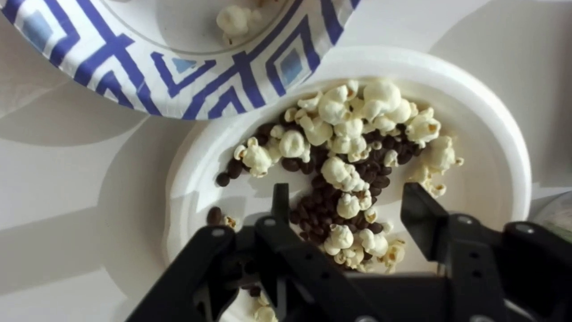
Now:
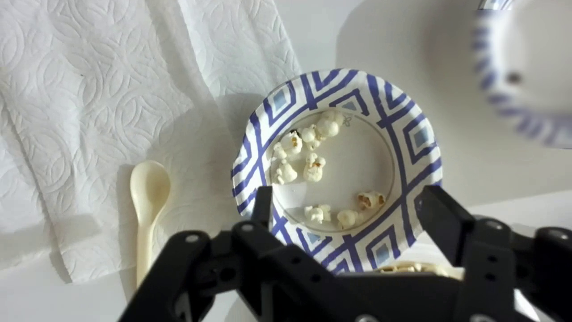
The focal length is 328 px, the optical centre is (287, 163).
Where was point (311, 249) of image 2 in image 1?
[177, 83]
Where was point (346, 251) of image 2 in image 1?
[236, 75]
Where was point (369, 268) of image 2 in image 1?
[271, 93]
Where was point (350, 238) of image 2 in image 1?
[244, 56]
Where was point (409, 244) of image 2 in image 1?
[333, 40]
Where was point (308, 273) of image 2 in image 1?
on the gripper
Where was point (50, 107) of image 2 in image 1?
out of view
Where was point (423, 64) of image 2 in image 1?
out of view
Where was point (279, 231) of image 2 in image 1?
[112, 56]
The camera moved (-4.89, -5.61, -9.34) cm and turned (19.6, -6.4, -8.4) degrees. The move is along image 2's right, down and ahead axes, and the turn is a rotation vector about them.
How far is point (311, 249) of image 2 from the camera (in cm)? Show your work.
Match in image 1: (177, 83)
Lens distortion: small
With the camera's turn undone = (177, 83) rotated by (-19.6, 6.4, 8.4) degrees = (223, 186)
Disparity in x = 223 - 311 = -88 px
Pixels from centre = 223 - 287 = -64 px
Depth = (focal length × move right - pixels from centre × move ahead) / disparity = (328 × (-4.89) - (-64) × (-9.34)) / (-88) = (-1603.92 - 597.76) / (-88) = -2201.68 / (-88) = 25.0 cm
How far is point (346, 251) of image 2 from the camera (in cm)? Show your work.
Match in image 1: (236, 75)
Lens distortion: small
With the camera's turn undone = (236, 75) rotated by (-19.6, 6.4, 8.4) degrees = (279, 186)
Disparity in x = 279 - 346 = -67 px
Pixels from centre = 279 - 287 = -8 px
Depth = (focal length × move right - pixels from centre × move ahead) / disparity = (328 × (-4.89) - (-8) × (-9.34)) / (-67) = (-1603.92 - 74.72) / (-67) = -1678.64 / (-67) = 25.1 cm
